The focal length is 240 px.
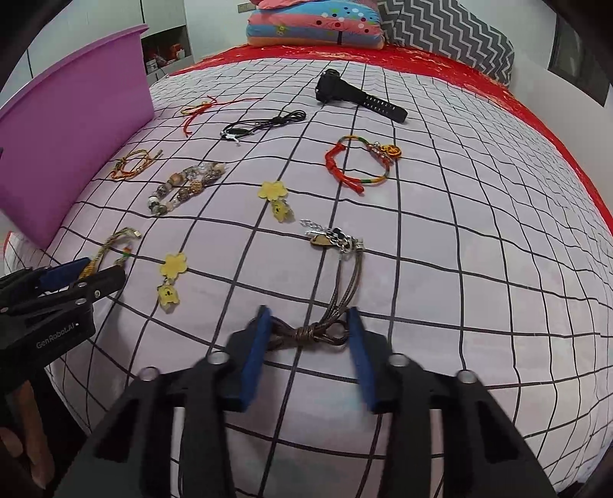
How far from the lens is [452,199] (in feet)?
0.55

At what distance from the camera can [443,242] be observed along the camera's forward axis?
14.6 cm

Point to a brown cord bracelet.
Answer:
(337,299)

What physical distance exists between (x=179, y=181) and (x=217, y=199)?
0.192ft

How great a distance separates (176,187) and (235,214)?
0.08 meters

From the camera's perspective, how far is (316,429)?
0.299ft

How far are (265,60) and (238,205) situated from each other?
0.62m

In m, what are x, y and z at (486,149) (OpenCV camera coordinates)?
(0.247, -0.154, 0.229)

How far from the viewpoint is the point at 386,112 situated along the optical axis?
25.8 centimetres

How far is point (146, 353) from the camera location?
0.11 m

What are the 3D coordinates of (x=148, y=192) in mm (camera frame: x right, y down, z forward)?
(-154, -67, 181)

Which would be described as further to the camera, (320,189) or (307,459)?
(320,189)

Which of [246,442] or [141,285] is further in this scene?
[141,285]

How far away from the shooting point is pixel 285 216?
0.513 feet

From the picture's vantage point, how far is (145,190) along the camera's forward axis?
0.599ft

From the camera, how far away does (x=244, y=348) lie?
0.08 meters

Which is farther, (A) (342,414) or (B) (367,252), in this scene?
(B) (367,252)

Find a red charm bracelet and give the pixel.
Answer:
[360,164]
